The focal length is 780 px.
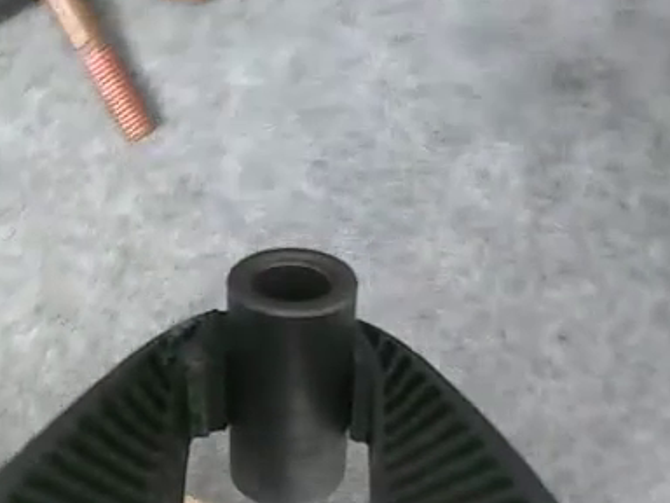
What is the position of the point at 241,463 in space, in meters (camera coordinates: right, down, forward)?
(-0.016, 0.035, 0.133)

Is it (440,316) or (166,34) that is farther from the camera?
(440,316)

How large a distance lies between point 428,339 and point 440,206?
0.146ft

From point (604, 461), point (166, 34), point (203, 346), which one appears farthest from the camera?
point (604, 461)

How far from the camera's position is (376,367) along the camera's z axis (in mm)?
121

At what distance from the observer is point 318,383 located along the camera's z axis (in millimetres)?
121

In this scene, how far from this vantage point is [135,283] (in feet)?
0.803

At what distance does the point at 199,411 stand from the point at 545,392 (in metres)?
0.170

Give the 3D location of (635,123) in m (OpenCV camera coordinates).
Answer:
(0.090, -0.038, 0.234)

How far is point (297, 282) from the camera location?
0.132 m

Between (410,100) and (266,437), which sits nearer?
(266,437)

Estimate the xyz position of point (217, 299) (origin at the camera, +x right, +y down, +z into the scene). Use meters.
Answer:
(-0.037, 0.015, 0.248)

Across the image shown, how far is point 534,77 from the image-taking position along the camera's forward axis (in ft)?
0.750

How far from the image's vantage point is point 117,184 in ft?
0.768

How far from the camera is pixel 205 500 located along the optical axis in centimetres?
27.1

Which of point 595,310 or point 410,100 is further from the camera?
point 595,310

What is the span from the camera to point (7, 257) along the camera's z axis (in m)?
0.240

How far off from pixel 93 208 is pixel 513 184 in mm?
128

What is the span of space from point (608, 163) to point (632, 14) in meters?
0.044

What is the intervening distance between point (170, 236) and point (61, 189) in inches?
1.36

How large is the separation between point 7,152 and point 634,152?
18.7cm

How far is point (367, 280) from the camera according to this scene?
0.248m

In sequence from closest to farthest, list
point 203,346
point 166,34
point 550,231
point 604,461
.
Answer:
point 203,346 < point 166,34 < point 550,231 < point 604,461
